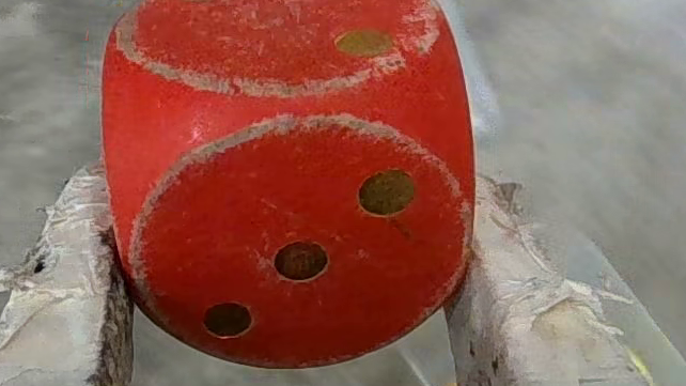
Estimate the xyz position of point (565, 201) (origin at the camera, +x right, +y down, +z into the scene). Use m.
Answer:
(0.199, 0.009, 0.672)

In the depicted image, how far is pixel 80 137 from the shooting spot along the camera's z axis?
64.6 centimetres

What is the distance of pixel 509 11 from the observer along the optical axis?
71.6 cm

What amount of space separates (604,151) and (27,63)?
0.568 m

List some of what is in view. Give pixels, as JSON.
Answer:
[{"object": "red die", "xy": [291, 157]}]

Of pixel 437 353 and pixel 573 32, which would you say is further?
pixel 573 32

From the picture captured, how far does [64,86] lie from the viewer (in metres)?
0.659

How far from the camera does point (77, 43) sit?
0.671 meters

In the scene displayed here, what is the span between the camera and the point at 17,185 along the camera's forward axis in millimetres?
630

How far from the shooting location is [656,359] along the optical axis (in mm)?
604

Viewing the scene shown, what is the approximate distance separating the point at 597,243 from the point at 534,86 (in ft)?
0.521

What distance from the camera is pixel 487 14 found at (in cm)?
71.4

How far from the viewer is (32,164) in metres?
0.637

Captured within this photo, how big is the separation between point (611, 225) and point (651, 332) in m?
0.108

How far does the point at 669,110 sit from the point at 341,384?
15.81 inches

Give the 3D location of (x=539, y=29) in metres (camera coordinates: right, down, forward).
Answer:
(0.185, -0.158, 0.714)
